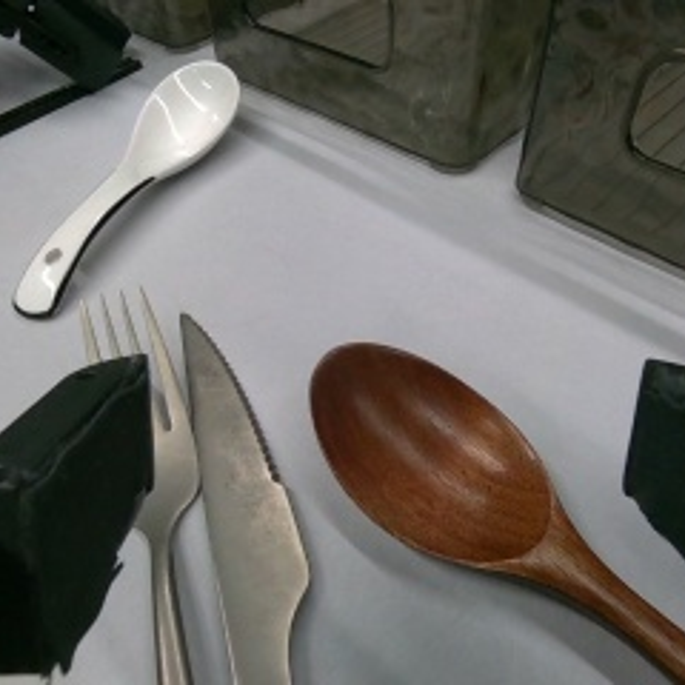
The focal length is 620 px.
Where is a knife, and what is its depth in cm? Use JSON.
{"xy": [258, 555], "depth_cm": 14.1}
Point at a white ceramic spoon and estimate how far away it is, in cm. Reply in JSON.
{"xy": [186, 115], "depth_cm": 25.1}
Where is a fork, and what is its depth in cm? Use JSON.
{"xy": [175, 492], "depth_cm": 15.3}
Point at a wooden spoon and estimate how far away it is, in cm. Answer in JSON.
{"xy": [435, 463], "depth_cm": 14.3}
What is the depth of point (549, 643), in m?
0.126
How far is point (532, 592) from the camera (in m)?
0.133
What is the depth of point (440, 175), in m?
0.235
